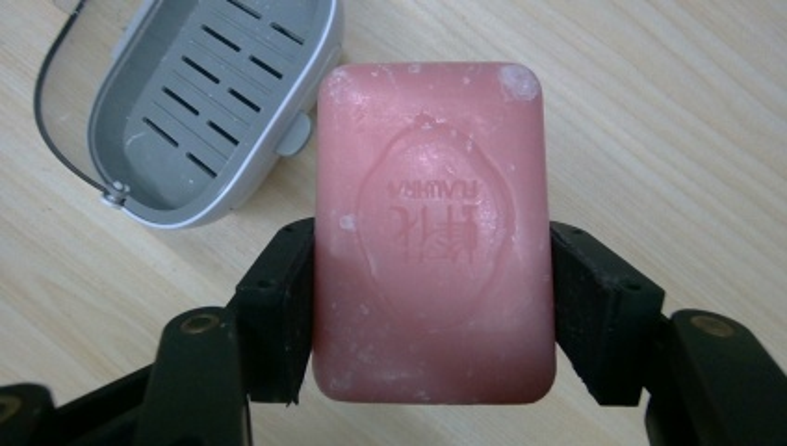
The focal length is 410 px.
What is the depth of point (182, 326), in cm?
6.7
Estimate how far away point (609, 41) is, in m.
0.20
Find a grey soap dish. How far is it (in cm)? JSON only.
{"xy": [179, 78], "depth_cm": 18.0}
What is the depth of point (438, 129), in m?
0.09
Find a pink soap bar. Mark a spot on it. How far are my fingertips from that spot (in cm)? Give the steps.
Where the fingertips would meet: pixel (424, 246), depth ≈ 11.2 cm
Pink soap bar: pixel (435, 324), depth ≈ 8.4 cm
Ahead = object depth - fingertip depth = 8.4 - 11.2 = -2.8 cm
Right of the fingertips ≈ 0.0 cm
Down from the fingertips ≈ 1.5 cm
Total distance = √(ahead² + right² + down²) = √((-2.8)² + 0.0² + 1.5²) = 3.2 cm
